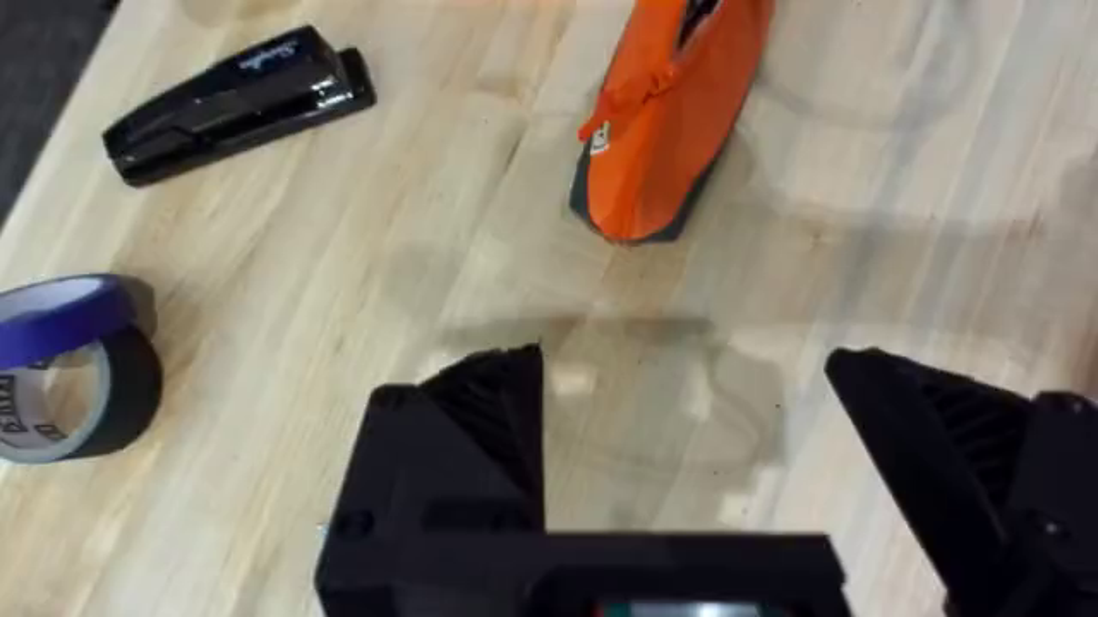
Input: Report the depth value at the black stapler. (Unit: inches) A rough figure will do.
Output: 16 in.
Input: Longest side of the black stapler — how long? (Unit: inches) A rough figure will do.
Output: 7 in.
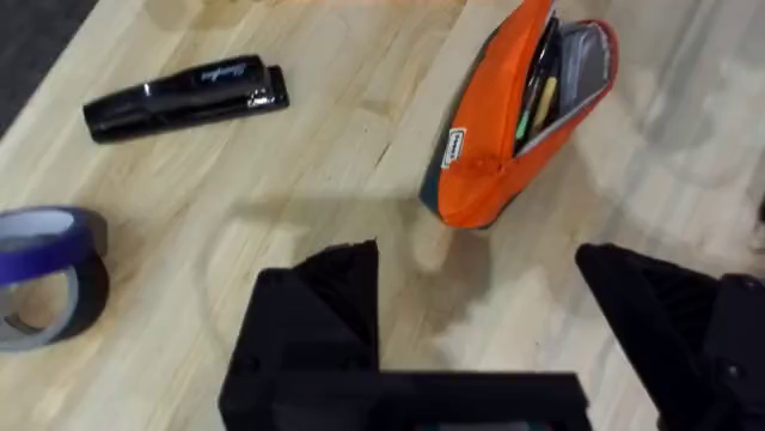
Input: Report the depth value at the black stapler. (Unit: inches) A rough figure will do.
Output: 15 in.
